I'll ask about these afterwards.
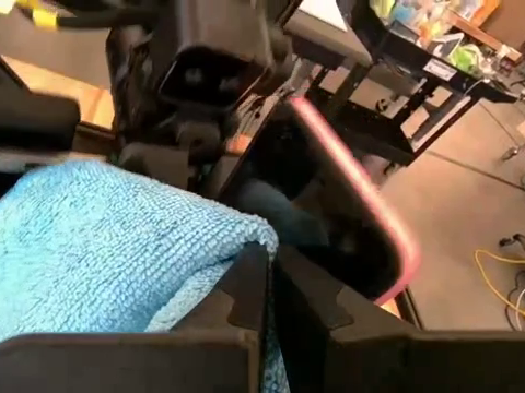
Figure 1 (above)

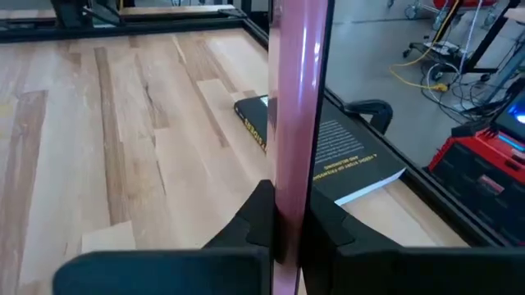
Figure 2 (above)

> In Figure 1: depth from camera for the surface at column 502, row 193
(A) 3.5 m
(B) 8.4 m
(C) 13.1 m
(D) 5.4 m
A
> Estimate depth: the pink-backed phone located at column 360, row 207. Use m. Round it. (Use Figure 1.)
0.1 m
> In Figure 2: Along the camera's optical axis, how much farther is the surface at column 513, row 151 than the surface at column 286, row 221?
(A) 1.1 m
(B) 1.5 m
A
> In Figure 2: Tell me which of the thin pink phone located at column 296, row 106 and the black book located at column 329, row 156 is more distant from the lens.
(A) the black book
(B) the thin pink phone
A
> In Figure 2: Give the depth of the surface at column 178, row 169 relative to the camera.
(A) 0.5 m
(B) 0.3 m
B
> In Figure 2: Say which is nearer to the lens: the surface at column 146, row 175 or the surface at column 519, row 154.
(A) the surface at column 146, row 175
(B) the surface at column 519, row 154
A
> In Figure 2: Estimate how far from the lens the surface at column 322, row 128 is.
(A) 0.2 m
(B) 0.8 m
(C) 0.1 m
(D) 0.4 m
D
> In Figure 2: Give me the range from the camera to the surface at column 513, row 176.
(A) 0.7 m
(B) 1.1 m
B
